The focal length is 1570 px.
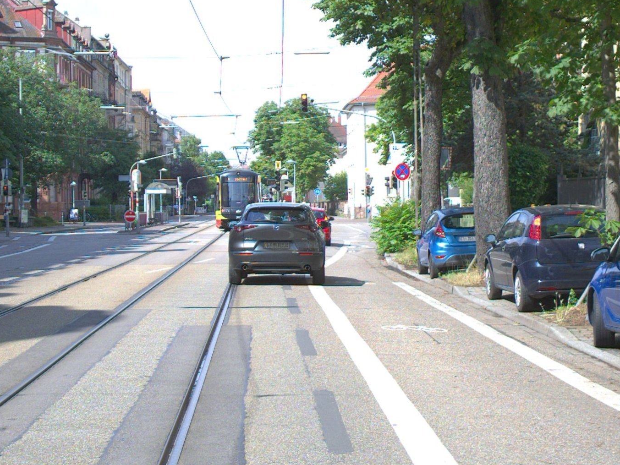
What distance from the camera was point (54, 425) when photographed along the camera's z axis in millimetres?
10615

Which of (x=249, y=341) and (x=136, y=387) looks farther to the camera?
(x=249, y=341)

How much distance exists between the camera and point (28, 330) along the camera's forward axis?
1843cm

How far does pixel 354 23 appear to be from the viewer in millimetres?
49521

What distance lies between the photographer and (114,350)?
632 inches

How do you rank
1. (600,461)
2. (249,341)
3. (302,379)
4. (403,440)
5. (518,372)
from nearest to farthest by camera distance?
(600,461) → (403,440) → (302,379) → (518,372) → (249,341)

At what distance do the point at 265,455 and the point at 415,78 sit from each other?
128ft

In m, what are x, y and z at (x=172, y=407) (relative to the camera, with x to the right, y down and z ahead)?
(-1.01, 1.28, 11.51)

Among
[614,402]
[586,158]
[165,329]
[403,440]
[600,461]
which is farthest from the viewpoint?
[586,158]

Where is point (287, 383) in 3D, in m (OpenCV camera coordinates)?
(-0.19, 1.26, 13.20)

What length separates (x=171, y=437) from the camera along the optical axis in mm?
9994

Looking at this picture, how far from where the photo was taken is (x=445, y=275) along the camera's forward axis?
108ft

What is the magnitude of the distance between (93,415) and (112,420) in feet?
1.20

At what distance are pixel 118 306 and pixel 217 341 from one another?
625cm

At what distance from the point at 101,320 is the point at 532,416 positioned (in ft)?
32.2

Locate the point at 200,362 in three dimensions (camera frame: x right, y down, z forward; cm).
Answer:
(-106, 124, 1510)

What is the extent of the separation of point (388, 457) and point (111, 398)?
3.26 meters

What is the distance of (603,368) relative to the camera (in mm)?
15099

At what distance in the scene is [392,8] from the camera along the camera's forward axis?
163ft

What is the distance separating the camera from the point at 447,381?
44.3 ft

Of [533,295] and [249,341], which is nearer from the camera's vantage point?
[249,341]

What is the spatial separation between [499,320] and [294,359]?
6716 mm

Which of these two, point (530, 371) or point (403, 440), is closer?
point (403, 440)
